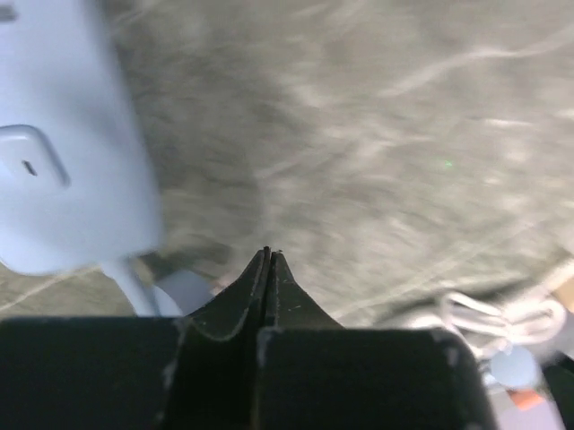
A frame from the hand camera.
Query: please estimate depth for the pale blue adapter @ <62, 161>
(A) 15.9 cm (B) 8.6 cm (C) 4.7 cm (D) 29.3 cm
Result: B
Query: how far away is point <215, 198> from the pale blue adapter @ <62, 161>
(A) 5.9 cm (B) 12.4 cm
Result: A
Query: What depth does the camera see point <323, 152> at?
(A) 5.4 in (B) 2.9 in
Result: A
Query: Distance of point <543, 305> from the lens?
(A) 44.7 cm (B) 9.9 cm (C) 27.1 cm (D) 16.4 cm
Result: C
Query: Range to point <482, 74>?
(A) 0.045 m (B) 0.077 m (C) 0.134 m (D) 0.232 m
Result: C
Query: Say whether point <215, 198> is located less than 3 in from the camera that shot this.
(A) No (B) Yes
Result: A
